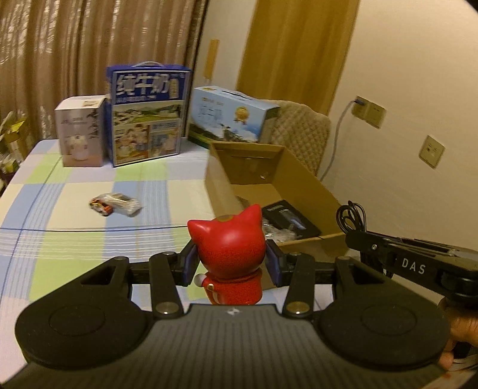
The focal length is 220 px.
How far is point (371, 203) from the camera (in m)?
0.81
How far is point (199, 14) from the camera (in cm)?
114.3
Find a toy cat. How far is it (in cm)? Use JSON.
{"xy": [231, 239], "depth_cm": 12.6}
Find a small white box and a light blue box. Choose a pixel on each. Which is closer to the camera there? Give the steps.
Small white box: pixel (80, 131), depth: about 48.5 cm
Light blue box: pixel (230, 116), depth: about 68.6 cm
Comparison: 48.5 < 68.6
Closer: small white box
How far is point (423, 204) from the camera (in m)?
0.58
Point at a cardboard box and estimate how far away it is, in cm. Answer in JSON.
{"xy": [301, 179], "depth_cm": 53.5}
